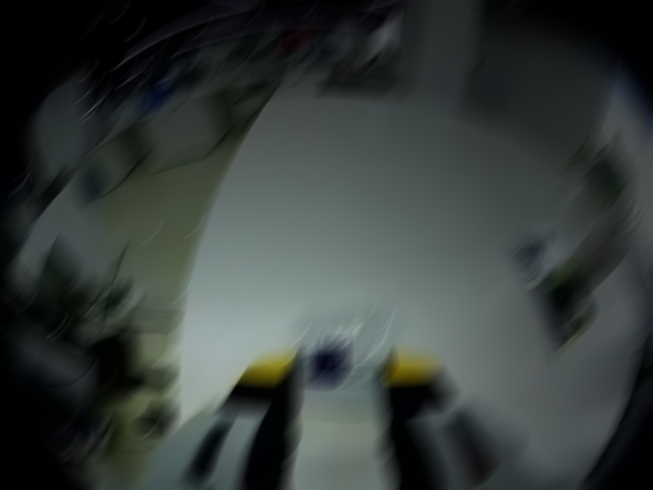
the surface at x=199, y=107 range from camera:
135cm.
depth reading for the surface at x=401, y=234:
19cm.
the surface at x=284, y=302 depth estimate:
15cm.
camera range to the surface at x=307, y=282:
16cm.
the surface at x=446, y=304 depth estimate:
15cm.
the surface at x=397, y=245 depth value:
18cm.
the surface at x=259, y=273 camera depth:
16cm.
